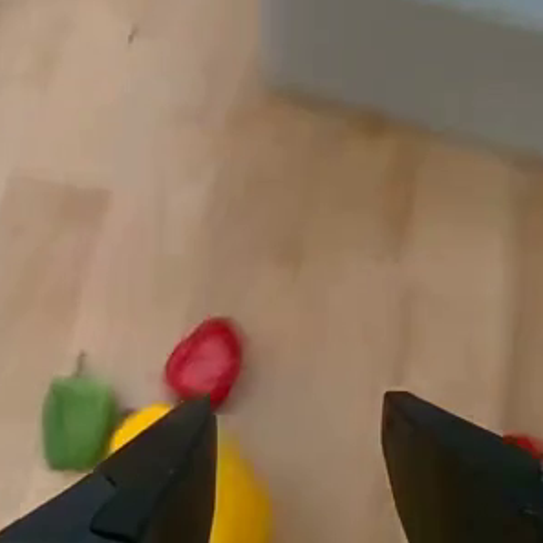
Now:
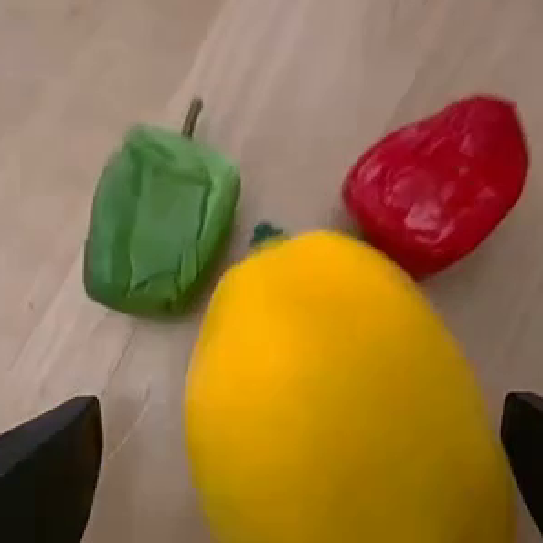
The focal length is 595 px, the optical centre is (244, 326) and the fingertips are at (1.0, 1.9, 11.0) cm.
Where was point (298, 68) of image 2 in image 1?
[129, 321]
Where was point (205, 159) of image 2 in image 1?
[92, 386]
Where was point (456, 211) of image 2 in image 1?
[215, 374]
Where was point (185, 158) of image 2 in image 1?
[82, 388]
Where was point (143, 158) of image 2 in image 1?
[61, 395]
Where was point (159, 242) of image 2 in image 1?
[79, 432]
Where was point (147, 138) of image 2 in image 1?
[60, 384]
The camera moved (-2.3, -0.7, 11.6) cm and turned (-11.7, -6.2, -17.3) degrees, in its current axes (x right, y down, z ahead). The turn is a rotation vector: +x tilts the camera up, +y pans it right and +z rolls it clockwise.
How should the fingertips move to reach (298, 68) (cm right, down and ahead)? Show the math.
In image 1: (129, 321)
Lens distortion: small
Without the rotation = (129, 321) rotated by (11.7, 6.2, 17.3) degrees = (217, 175)
Shift in y = 175 - 68 = 107 px
Pixels from centre = 175 - 326 = -151 px
Depth = (focal length * move down - pixels from centre * move ahead) / shift = (595 * (-0.7) - (-151) * 11.6) / 107 = (-416.5 - (-1751.6)) / 107 = 1335.1 / 107 = 12.5 cm
Right of the camera = (x - centre x) * depth / focal length = (298 - 244) * 12.5 / 595 = 1.1 cm
Down from the camera = (y - centre y) * depth / focal length = (68 - 326) * 12.5 / 595 = -5.4 cm
Offset = (right, down, depth) - fingertips = (1.1, -5.4, 12.5) - (1.0, 1.9, 11.0) = (0.1, -7.3, 1.5) cm
Between the fingers? no
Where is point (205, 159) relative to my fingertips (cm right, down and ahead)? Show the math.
In image 1: (92, 386)
Lens distortion: small
Without the rotation = (92, 386) rotated by (11.7, 6.2, 17.3) degrees = (165, 228)
Shift in y = 228 - 159 = 69 px
Pixels from centre = 228 - 326 = -98 px
Depth = (focal length * move down - pixels from centre * move ahead) / shift = (595 * (-0.7) - (-98) * 11.6) / 69 = (-416.5 - (-1136.8)) / 69 = 720.3 / 69 = 10.4 cm
Right of the camera = (x - centre x) * depth / focal length = (205 - 244) * 10.4 / 595 = -0.7 cm
Down from the camera = (y - centre y) * depth / focal length = (159 - 326) * 10.4 / 595 = -2.9 cm
Offset = (right, down, depth) - fingertips = (-0.7, -2.9, 10.4) - (1.0, 1.9, 11.0) = (-1.7, -4.8, -0.6) cm
Between the fingers? no
